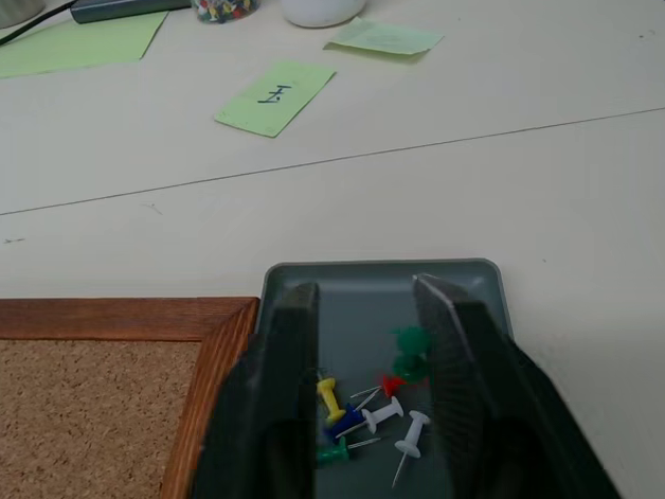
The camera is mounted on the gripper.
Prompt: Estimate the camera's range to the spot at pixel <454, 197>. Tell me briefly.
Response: The spot at pixel <454, 197> appears at a camera distance of 8.2 in.

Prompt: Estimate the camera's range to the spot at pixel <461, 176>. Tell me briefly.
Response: The spot at pixel <461, 176> appears at a camera distance of 8.5 in.

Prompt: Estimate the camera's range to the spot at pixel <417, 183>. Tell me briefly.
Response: The spot at pixel <417, 183> appears at a camera distance of 8.6 in.

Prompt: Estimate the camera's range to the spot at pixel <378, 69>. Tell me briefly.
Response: The spot at pixel <378, 69> appears at a camera distance of 11.4 in.

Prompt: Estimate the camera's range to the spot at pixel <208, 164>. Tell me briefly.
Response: The spot at pixel <208, 164> appears at a camera distance of 9.7 in.

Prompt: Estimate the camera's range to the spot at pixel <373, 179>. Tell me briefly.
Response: The spot at pixel <373, 179> appears at a camera distance of 8.8 in.

